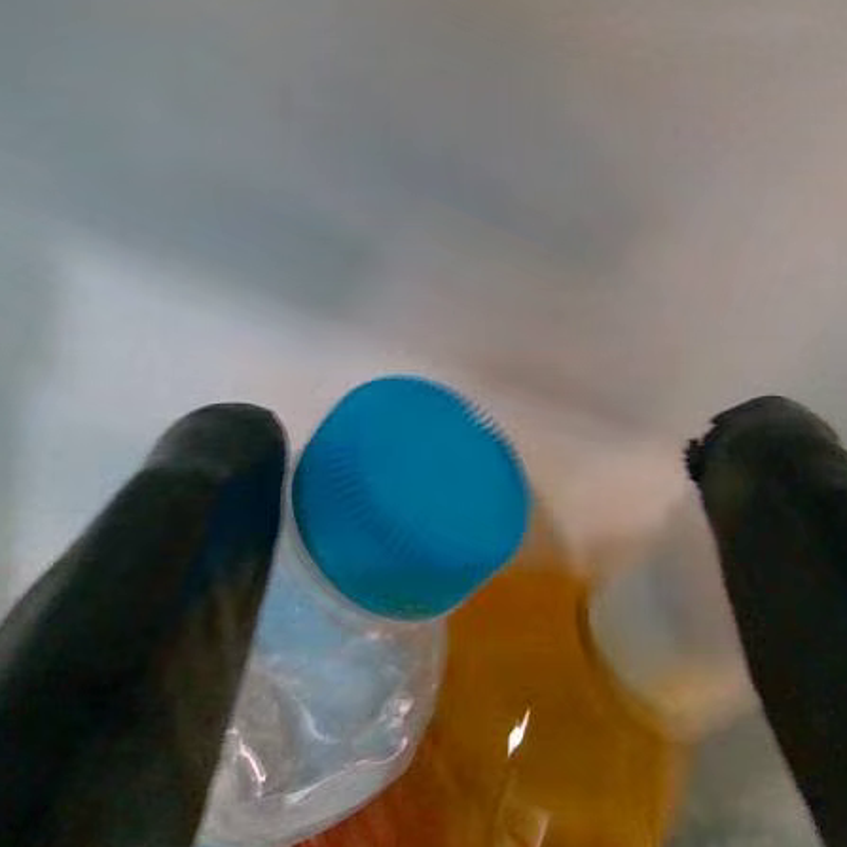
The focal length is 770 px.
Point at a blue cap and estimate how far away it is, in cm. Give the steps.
Location: (408, 495)
Edge pixels: (329, 411), (483, 584)
Apparent size = sqrt((483 - 329)^2 + (584 - 411)^2) = 232 px
Real size: about 2.9 cm
Depth = focal length * real size / apparent size = 770 * 2.9 / 232 = 9.6 cm
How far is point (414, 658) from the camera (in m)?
0.112
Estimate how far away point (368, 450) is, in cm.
9.4
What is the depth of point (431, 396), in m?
0.103
